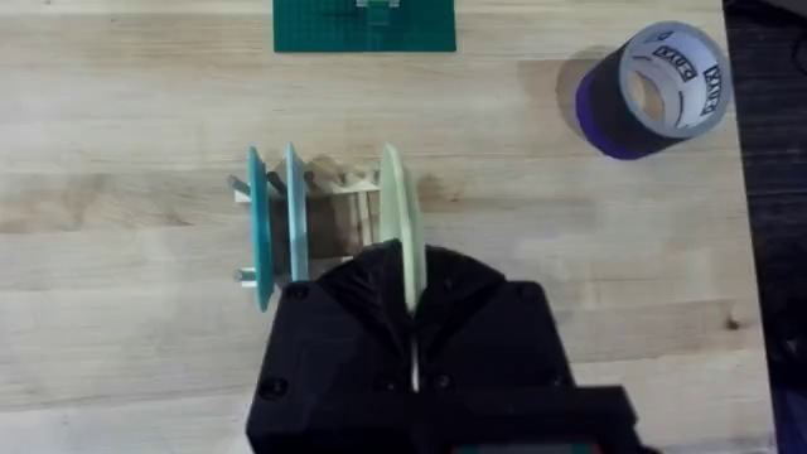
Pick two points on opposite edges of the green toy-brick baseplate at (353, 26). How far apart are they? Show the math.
Actual span ≈ 16.0 cm
Opposite edges: (274, 26), (454, 26)
Span in pixels = 454 - 274 = 180 px
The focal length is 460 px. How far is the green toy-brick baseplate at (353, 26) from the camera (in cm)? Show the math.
Depth = focal length × actual span / span in pixels = 460 × 16.0 / 180 = 40.9 cm
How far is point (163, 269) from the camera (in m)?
0.375
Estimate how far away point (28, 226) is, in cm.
36.8
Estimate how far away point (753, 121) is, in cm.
145.5
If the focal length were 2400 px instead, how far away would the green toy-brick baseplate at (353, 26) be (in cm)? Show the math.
Depth = focal length × actual span / span in pixels = 2400 × 16.0 / 180 = 213.3 cm
